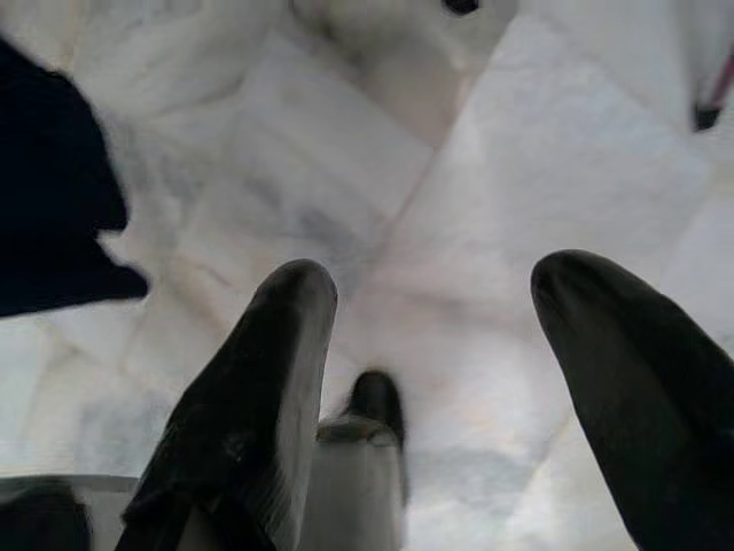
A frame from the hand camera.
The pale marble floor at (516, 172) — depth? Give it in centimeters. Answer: about 58 cm
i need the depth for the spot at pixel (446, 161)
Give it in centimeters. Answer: about 58 cm
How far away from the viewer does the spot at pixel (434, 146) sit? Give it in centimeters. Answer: about 58 cm
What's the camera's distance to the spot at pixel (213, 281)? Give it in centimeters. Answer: about 62 cm
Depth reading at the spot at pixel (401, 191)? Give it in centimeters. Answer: about 59 cm
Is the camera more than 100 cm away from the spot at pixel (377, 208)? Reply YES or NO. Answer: NO
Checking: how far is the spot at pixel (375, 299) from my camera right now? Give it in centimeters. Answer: about 60 cm
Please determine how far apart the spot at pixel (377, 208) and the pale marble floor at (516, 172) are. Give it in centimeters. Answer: about 18 cm
